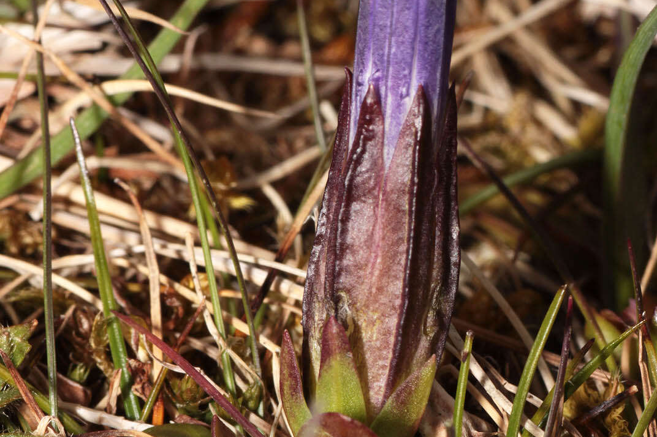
The flower corolla tube at (401, 41) has a depth from the camera of 0.06 m.
From the lens, the narrow green grass blade at (48, 238) is about 0.06 m away.
The real-world distance between the green leaf at (621, 142) and the narrow green grass blade at (48, 238) is approximately 0.03 m.
The depth at the green leaf at (621, 142) is 0.07 m.
Pixel (493, 404) sits 0.07 m from the camera.
